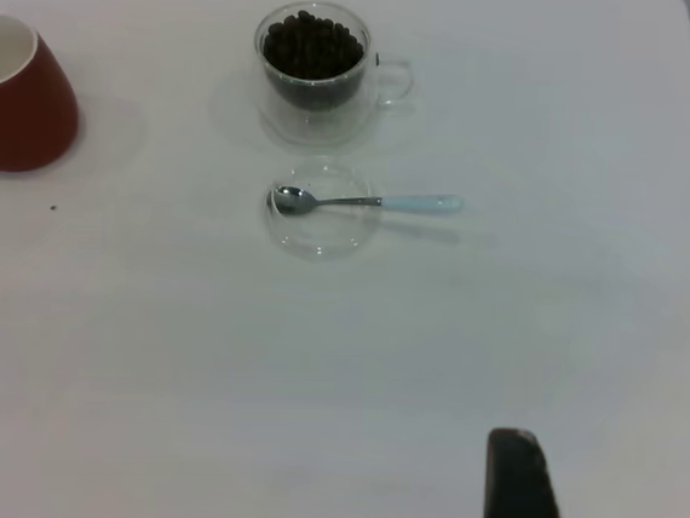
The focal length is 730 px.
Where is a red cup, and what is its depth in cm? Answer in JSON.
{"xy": [32, 98], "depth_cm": 51.8}
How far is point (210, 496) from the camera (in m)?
0.450
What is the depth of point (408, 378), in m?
0.495
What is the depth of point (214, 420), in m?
0.474
